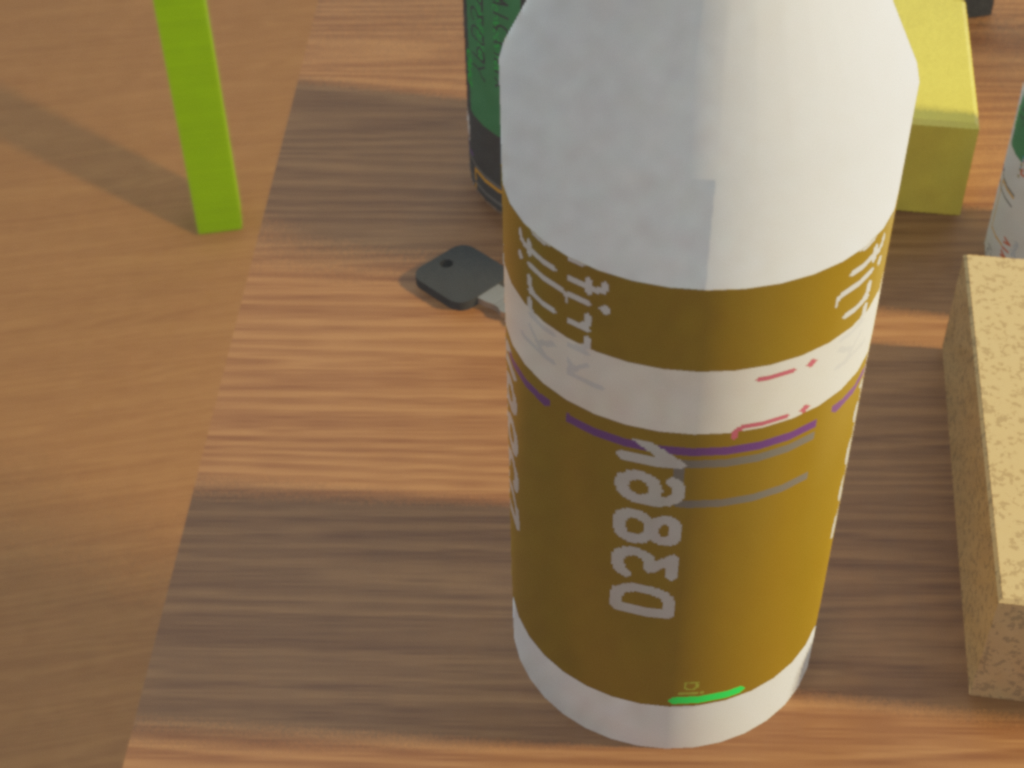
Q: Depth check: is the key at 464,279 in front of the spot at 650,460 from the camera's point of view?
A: No
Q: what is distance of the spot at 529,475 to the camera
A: The spot at 529,475 sits about 28.7 cm away.
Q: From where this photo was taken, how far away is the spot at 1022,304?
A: 37.3 cm or so.
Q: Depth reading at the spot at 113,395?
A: Roughly 150.8 cm.
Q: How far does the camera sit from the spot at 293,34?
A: Approximately 204.1 cm.
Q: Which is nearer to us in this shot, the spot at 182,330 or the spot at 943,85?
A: That's the spot at 943,85.
